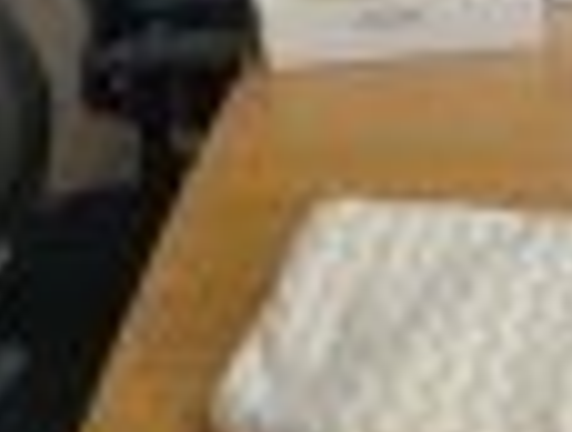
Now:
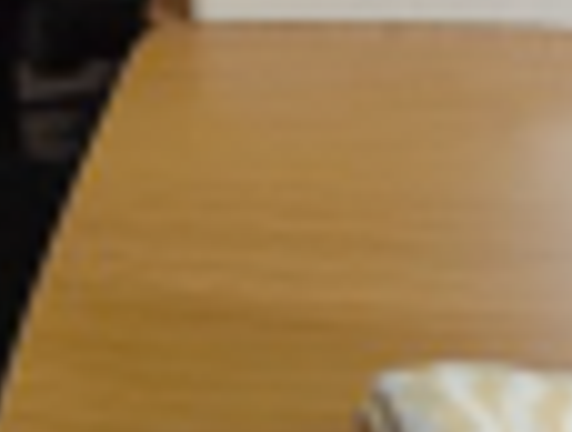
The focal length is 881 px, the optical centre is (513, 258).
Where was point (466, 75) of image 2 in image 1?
[418, 83]
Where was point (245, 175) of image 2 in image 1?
[287, 142]
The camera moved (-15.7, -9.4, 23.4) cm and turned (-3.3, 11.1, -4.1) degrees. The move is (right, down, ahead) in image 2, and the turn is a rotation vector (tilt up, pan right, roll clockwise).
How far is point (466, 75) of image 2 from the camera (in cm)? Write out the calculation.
Match in image 1: (418, 83)
Lens distortion: small
With the camera's turn undone = (418, 83) rotated by (3.3, -11.1, 4.1) degrees = (252, 8)
Shift in x = 252 − 466 = -214 px
Pixels from centre = 252 − 513 = -261 px
Depth = (focal length × move right − pixels from centre × move ahead) ÷ shift = (881 × (-15.7) − (-261) × 23.4) ÷ (-214) = (-13831.7 − (-6107.4)) ÷ (-214) = -7724.3 ÷ (-214) = 36.1 cm
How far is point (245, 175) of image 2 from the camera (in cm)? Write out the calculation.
Match in image 1: (287, 142)
Lens distortion: too large to triangulate
Depth by eye ≈ 29.1 cm
